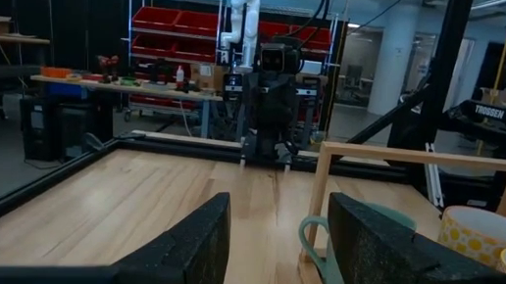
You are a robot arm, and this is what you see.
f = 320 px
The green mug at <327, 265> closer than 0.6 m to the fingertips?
Yes.
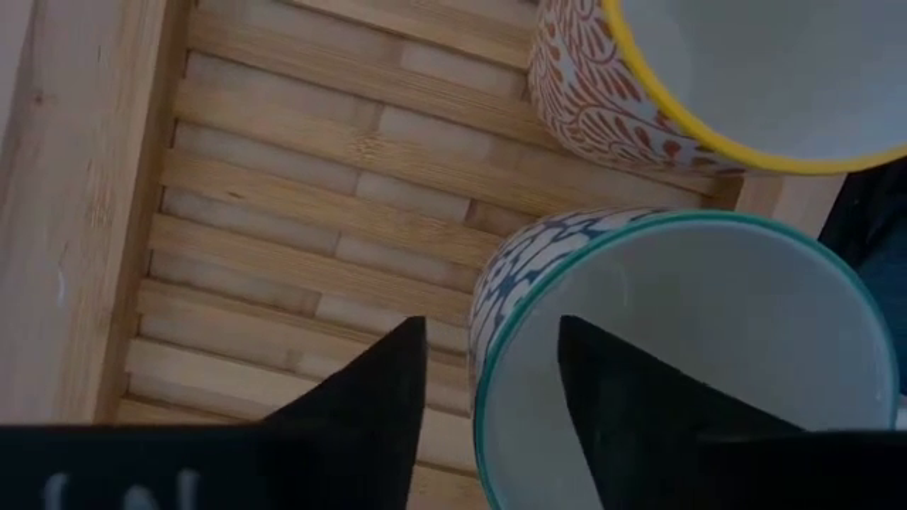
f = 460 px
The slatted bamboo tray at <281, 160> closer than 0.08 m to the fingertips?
No.
